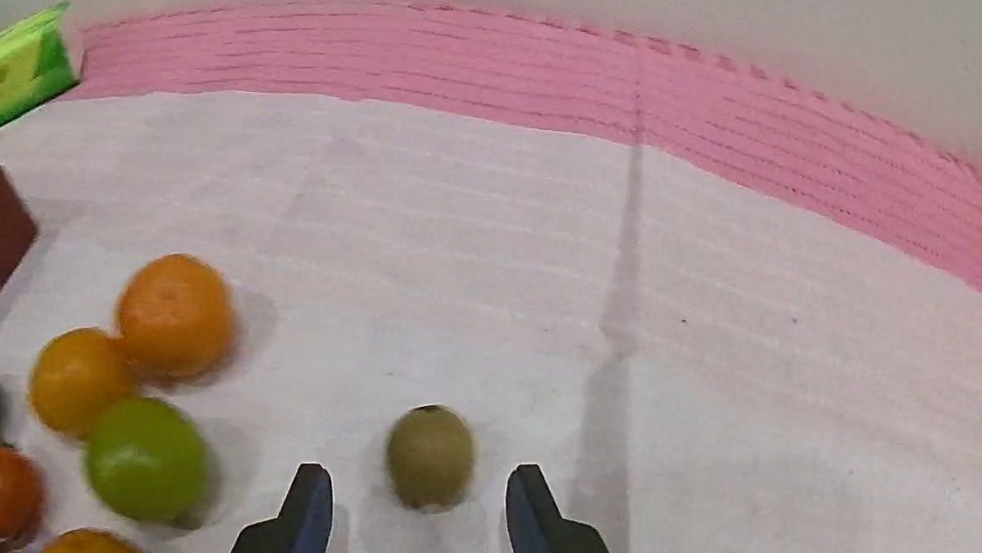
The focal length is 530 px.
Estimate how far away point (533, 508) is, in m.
0.099
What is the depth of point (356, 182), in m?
0.221
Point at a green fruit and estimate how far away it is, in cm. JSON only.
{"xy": [144, 458], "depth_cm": 12.2}
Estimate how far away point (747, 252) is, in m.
0.191
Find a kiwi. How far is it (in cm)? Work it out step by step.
Position in the image: (430, 455)
Opposite edges: (430, 405), (430, 511)
Size in pixels = 511 - 405 = 106 px
Actual size: about 2.8 cm
Distance = focal length * actual size / size in pixels = 530 * 2.8 / 106 = 14.0 cm
